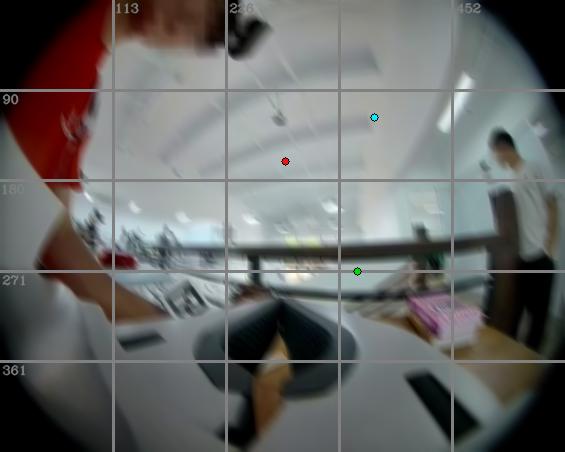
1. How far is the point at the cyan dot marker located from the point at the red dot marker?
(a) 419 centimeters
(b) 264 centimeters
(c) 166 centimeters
b
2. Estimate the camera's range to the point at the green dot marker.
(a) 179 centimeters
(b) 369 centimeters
a
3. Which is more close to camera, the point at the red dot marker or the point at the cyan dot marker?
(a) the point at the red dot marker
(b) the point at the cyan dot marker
b
